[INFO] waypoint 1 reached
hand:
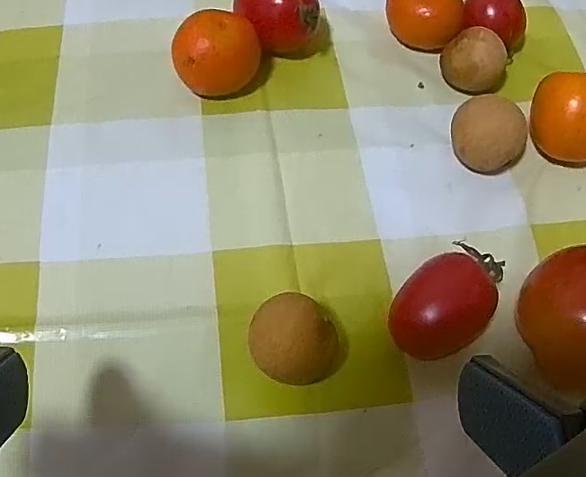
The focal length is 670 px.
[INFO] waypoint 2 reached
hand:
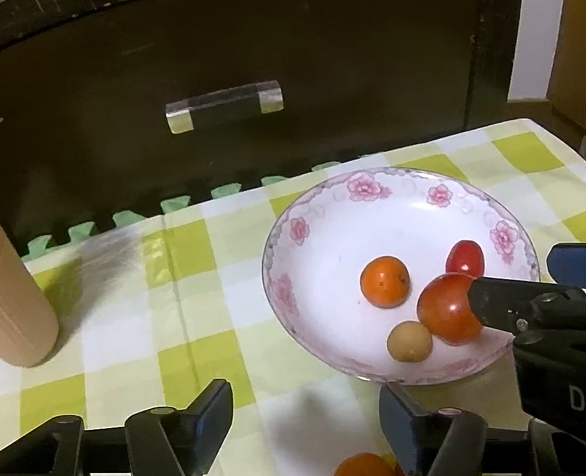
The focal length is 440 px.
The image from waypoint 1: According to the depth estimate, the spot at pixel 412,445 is 183 millimetres from the camera.
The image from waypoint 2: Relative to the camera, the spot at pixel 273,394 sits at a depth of 248 millimetres.
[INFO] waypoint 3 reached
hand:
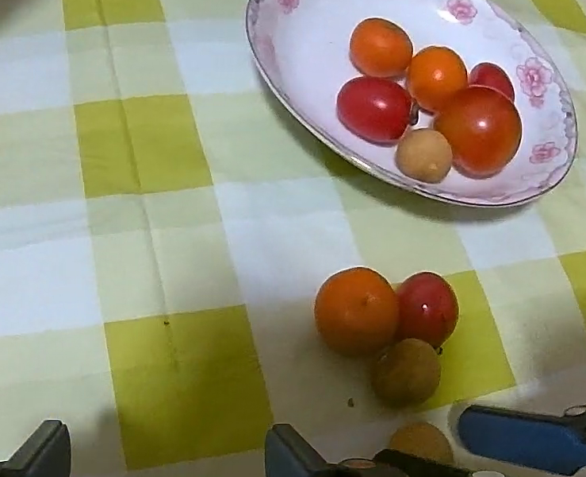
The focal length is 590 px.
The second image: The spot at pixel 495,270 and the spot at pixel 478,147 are 155 millimetres apart.
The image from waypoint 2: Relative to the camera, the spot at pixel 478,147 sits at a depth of 386 millimetres.
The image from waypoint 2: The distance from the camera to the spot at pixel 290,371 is 258 millimetres.
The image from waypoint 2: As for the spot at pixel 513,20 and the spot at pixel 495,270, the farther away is the spot at pixel 513,20.
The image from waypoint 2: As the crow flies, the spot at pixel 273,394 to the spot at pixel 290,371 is 18 millimetres.
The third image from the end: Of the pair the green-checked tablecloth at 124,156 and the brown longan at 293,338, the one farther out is the green-checked tablecloth.
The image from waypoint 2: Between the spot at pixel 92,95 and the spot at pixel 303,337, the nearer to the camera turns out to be the spot at pixel 303,337.
